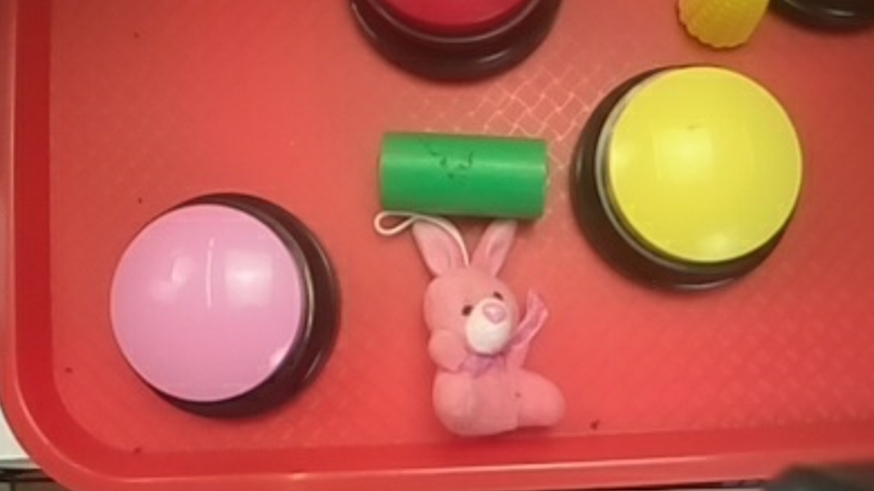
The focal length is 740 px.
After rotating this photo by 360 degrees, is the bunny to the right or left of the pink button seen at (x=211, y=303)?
right
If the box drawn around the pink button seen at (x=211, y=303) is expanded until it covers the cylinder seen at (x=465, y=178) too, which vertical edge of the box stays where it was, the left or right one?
left
